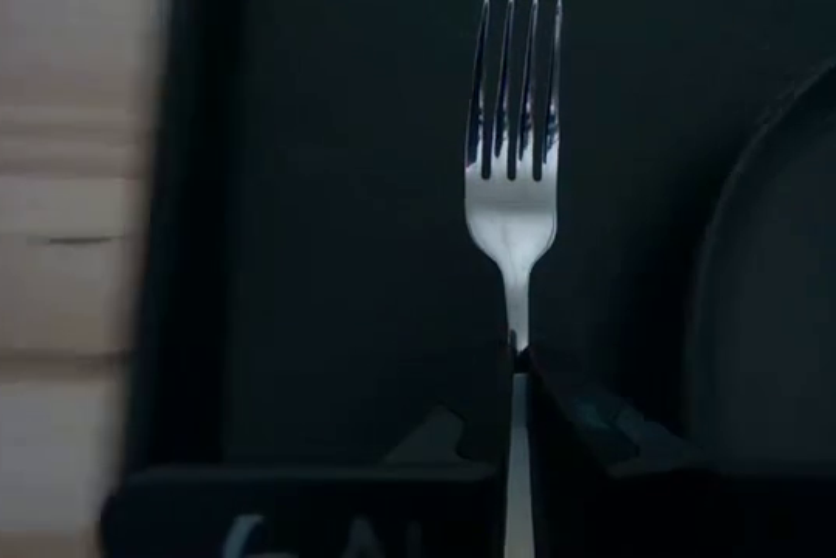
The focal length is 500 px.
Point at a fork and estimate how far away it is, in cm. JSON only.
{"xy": [511, 219], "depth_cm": 13.3}
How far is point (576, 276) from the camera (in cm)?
17.2
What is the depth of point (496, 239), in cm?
13.2
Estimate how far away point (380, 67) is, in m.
0.18
